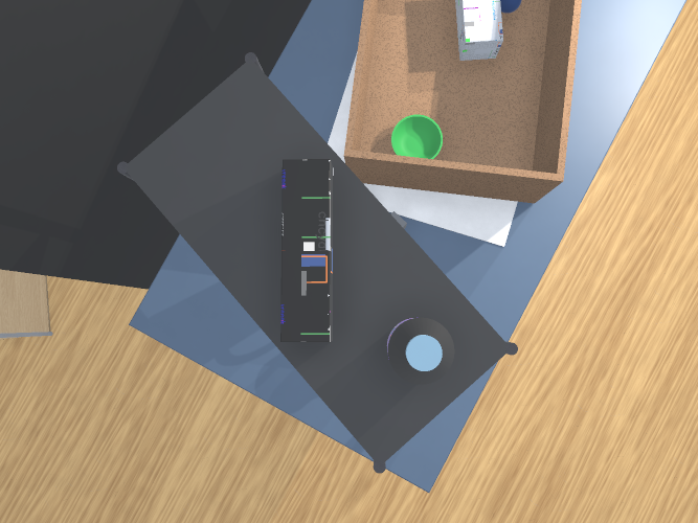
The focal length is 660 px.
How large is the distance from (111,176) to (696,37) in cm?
158.5

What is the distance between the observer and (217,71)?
141.3 cm

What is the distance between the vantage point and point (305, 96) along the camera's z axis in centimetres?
110.0

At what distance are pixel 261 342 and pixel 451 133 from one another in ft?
1.501

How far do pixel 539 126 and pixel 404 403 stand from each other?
22.52 inches

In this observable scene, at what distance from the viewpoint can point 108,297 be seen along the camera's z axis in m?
1.831

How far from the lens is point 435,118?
1080 millimetres

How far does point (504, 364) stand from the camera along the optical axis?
176.4cm

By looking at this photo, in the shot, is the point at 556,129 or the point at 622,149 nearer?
the point at 556,129

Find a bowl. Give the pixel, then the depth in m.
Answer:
(417, 137), 1.075 m

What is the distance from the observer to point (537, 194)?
0.992 metres

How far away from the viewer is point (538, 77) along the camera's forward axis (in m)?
1.078

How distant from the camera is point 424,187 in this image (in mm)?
1052

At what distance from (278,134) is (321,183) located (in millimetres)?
90

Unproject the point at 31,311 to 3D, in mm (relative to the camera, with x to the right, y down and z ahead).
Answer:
(-867, 136, 1829)

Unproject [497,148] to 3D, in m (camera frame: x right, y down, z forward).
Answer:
(0.241, -0.184, 1.071)

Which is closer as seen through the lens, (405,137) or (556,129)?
(556,129)
